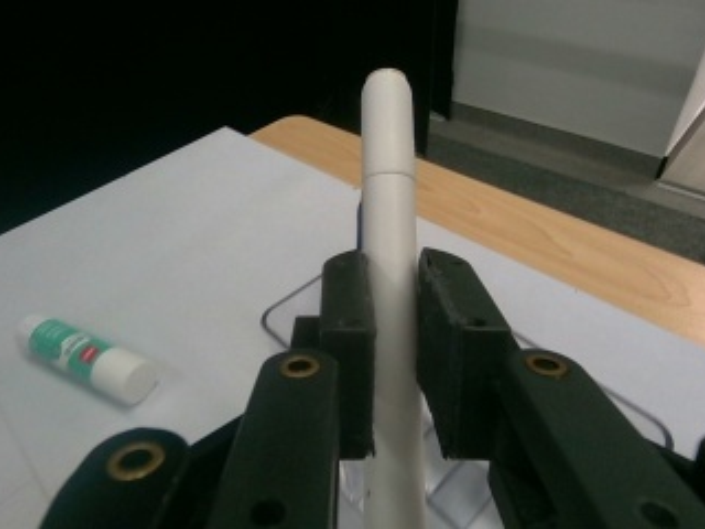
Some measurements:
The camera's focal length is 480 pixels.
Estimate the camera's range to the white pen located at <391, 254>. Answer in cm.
9.3 cm
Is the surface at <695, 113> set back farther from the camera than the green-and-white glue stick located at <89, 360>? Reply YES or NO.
YES
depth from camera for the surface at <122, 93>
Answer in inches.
31.0 in
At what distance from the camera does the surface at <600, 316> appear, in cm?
29.8 cm
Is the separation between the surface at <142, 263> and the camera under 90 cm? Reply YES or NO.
YES
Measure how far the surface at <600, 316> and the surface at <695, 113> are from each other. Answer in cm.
167.8 cm
